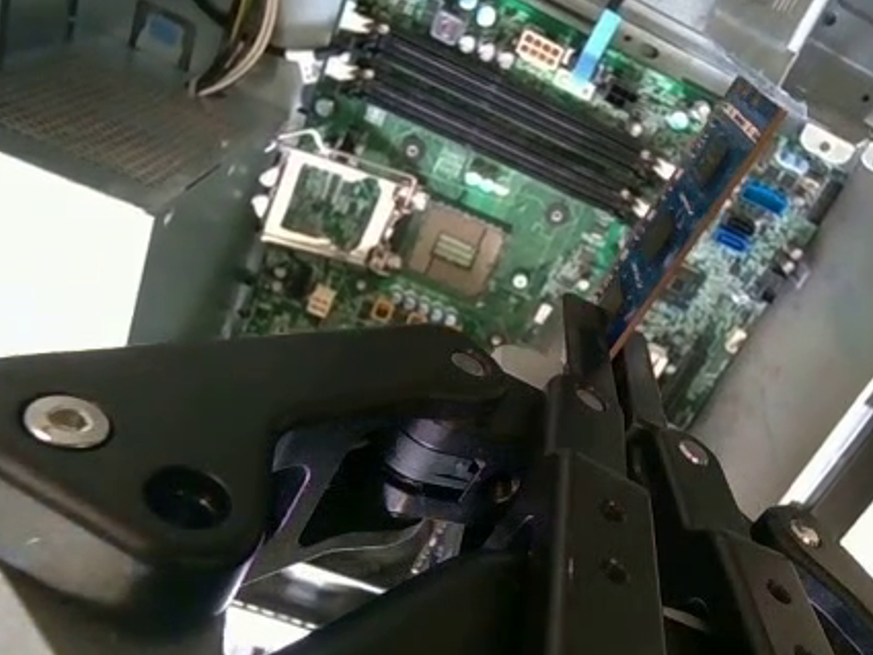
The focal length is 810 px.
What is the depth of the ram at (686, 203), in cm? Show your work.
Physical size ~ 4.4 cm
Edges: (620, 296), (764, 95)
Size in pixels = sqrt((764 - 620)**2 + (296 - 95)**2) = 247 px
Depth = focal length * physical size / size in pixels = 810 * 4.4 / 247 = 14.4 cm
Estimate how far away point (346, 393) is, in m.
0.094
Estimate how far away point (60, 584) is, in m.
0.067
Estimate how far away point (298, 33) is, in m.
0.360
